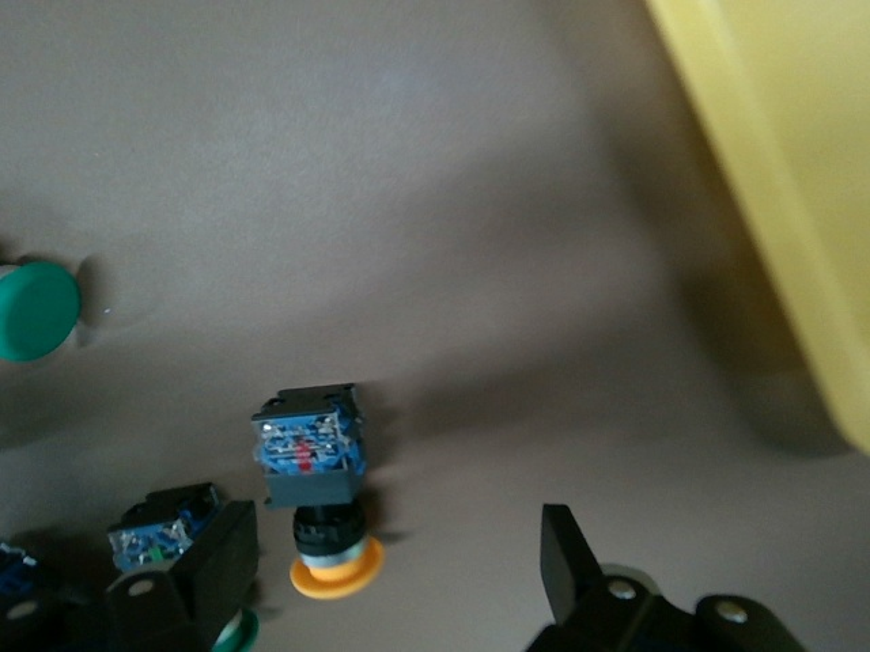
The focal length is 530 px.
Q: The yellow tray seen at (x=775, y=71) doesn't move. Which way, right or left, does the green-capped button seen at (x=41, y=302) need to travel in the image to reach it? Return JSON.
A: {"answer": "right"}
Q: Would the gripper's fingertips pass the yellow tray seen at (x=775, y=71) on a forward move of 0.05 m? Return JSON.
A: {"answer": true}
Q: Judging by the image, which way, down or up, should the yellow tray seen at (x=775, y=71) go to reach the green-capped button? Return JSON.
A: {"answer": "down"}
